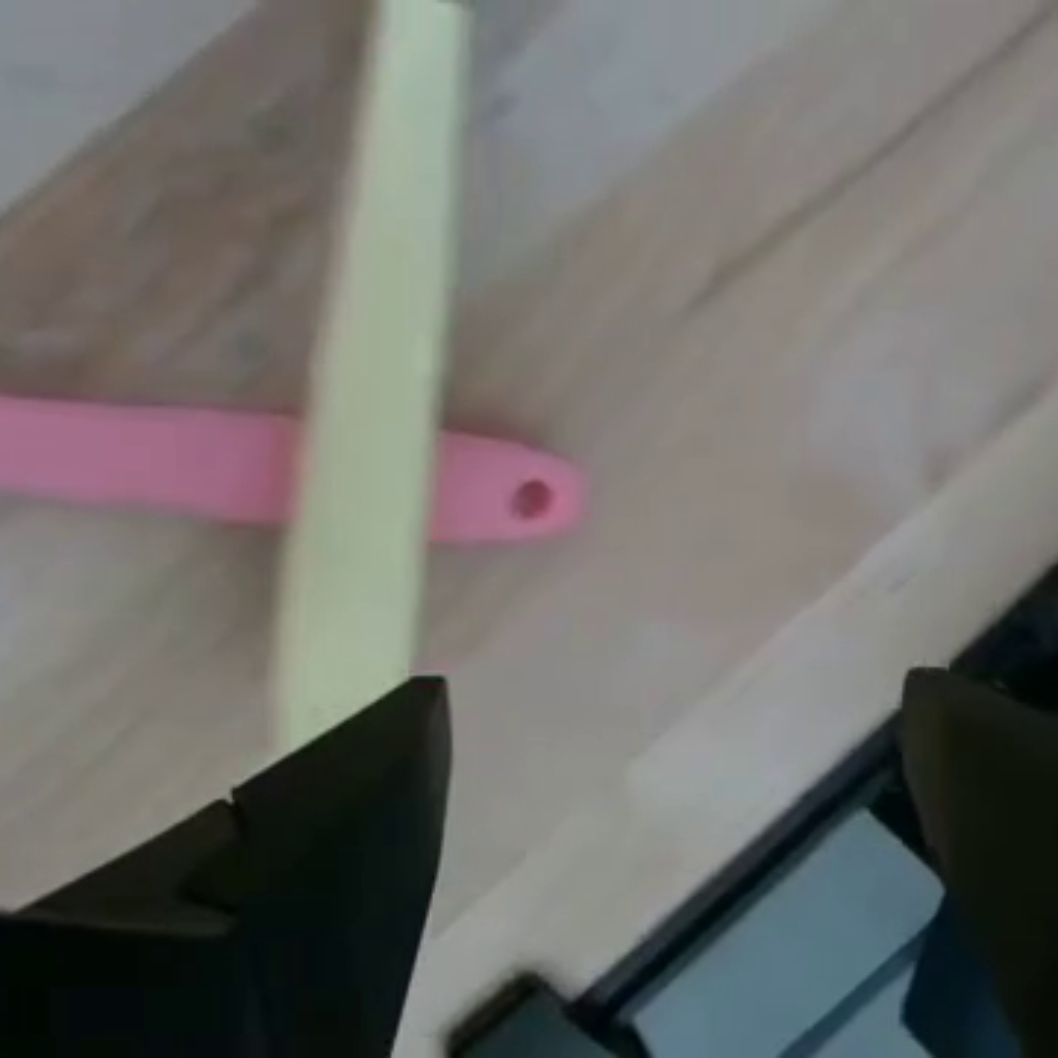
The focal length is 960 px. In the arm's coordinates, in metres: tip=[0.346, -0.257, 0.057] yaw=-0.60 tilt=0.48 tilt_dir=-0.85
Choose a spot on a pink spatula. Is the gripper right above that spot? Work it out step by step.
Pink spatula: pixel (19, 456)
Spot straight below the gripper: (499, 531)
Gap right in the image ≈ -0.064 m
Gap up in the image ≈ 0.022 m
Image right, in the arm's axes = (cos(yaw), sin(yaw)) = (cos(-0.60), sin(-0.60)) = (0.825, -0.565)
Image up, in the arm's axes = (-sin(yaw), cos(yaw)) = (0.565, 0.825)
Move = gap right * image right + gap up * image up = -0.064 * (0.825, -0.565) + 0.022 * (0.565, 0.825) = (-0.040, 0.054) m
Target = tip + move = (0.346, -0.257) + (-0.040, 0.054) = (0.306, -0.203) m
Distance to move = sqrt((-0.040)^2 + 0.054^2) = 0.067 m
Lined up (within 0.02 m)? 0.067 >= 0.02, so no
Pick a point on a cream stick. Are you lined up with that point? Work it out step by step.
Cream stick: pixel (368, 351)
Spot straight below the gripper: (499, 531)
Gap right in the image ≈ -0.019 m
Gap up in the image ≈ 0.032 m
Image right, in the arm's axes = (cos(yaw), sin(yaw)) = (cos(-0.60), sin(-0.60)) = (0.825, -0.565)
Image up, in the arm's axes = (-sin(yaw), cos(yaw)) = (0.565, 0.825)
Move = gap right * image right + gap up * image up = -0.019 * (0.825, -0.565) + 0.032 * (0.565, 0.825) = (0.002, 0.037) m
Target = tip + move = (0.346, -0.257) + (0.002, 0.037) = (0.348, -0.220) m
Distance to move = sqrt(0.002^2 + 0.037^2) = 0.037 m
Lined up (within 0.02 m)? 0.037 >= 0.02, so no
